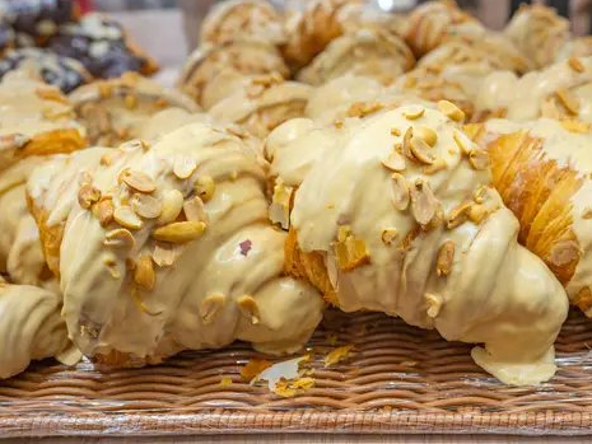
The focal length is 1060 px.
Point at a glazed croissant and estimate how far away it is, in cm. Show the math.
Pixel: (418, 235)
Edge pixels: (283, 126), (553, 347)
Apparent span = sqrt((553 - 283)^2 + (347 - 126)^2) = 349 px
Physical span ≈ 12.5 cm
Distance = focal length * physical span / apparent span = 1060 * 12.5 / 349 = 38.0 cm
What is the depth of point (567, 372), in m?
0.408
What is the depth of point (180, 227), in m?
0.377
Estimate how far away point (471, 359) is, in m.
0.415
